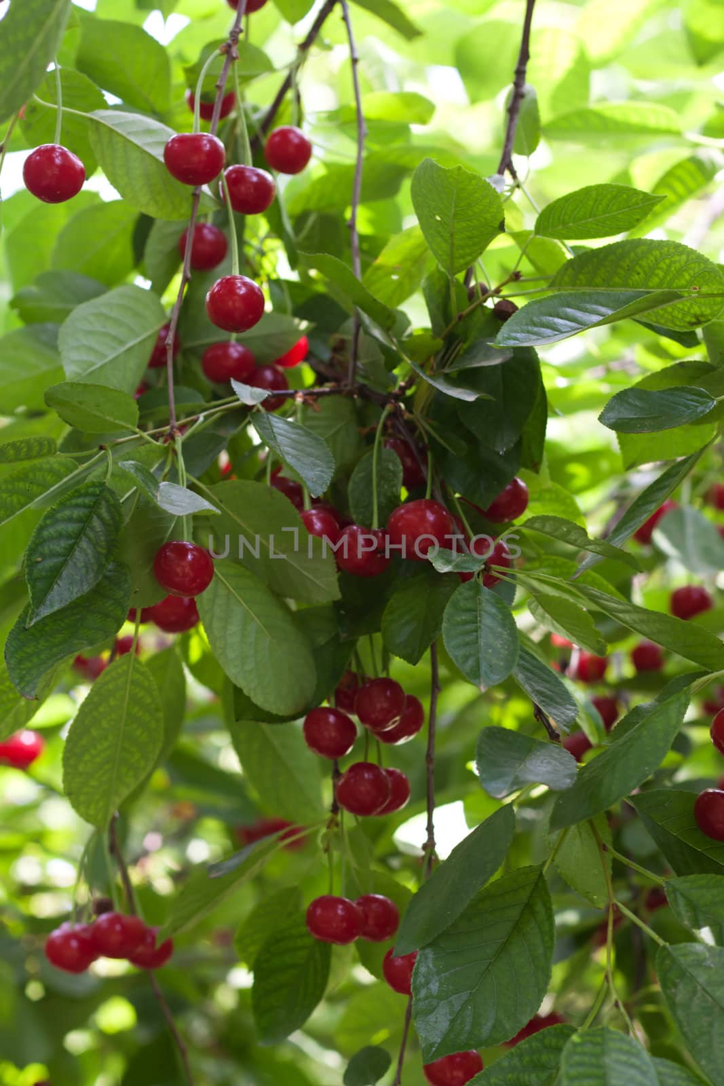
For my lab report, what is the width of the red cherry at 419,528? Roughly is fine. 21 millimeters
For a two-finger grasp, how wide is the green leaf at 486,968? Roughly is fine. 34 millimeters
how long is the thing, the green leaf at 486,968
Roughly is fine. 64 millimeters
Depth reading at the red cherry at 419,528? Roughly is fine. 490 millimeters
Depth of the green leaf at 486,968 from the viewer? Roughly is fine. 435 millimeters
